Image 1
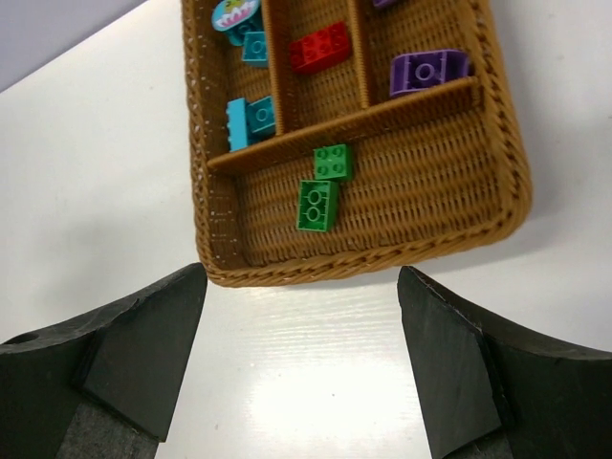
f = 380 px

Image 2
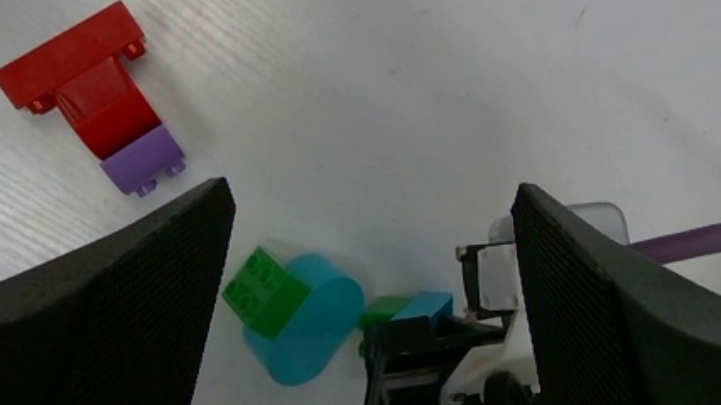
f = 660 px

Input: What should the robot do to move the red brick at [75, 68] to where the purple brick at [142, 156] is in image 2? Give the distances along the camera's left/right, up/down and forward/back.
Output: 32 mm right, 39 mm down, 4 mm back
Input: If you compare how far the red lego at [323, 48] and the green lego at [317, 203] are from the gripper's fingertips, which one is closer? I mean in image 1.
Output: the green lego
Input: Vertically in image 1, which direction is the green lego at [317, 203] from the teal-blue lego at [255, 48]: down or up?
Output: down
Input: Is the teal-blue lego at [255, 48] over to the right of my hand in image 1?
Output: nope
